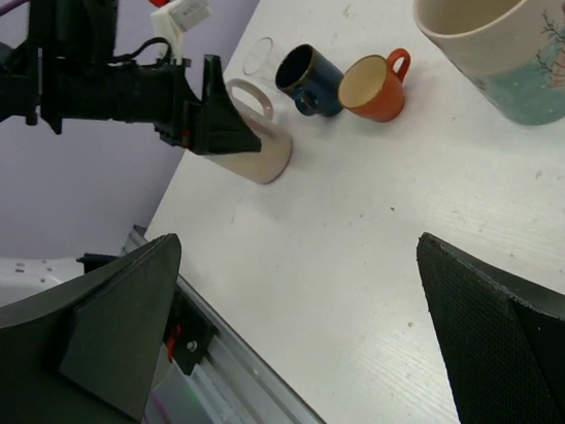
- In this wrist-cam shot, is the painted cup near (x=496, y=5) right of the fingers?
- Yes.
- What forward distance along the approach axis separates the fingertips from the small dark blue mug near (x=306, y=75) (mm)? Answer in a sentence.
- Depth-wise, along the approach, the small dark blue mug near (x=306, y=75) lies in front of the fingers by 307 mm.
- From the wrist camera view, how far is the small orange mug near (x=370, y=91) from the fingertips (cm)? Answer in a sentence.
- Measured from the fingertips, the small orange mug near (x=370, y=91) is 29.5 cm away.
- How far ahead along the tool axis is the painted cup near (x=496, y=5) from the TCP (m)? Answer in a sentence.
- The gripper's remaining advance to be level with the painted cup near (x=496, y=5) is 0.212 m.
